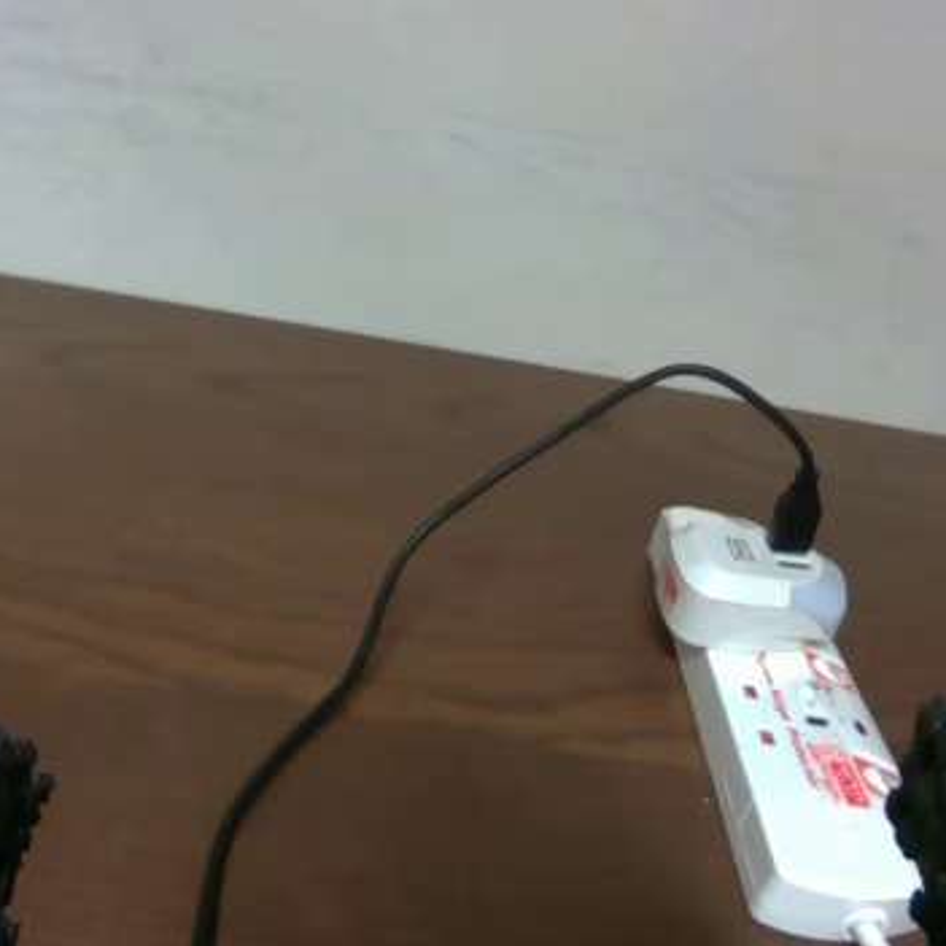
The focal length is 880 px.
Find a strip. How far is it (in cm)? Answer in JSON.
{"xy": [801, 785], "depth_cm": 29.0}
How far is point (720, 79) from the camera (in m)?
0.525
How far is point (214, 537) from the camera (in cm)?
39.3
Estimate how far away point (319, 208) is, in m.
0.575
